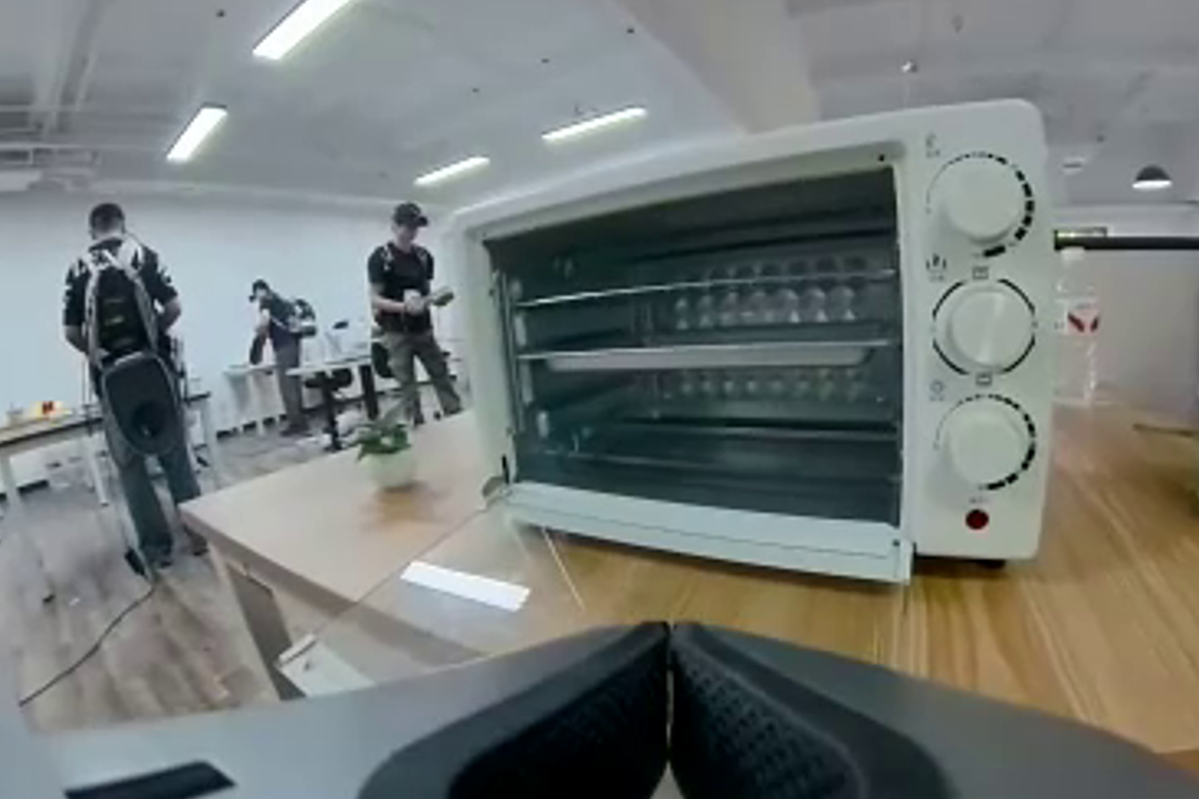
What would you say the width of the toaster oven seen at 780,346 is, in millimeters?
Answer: 258 millimeters
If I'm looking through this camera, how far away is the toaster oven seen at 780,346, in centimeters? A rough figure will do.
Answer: 31 centimeters
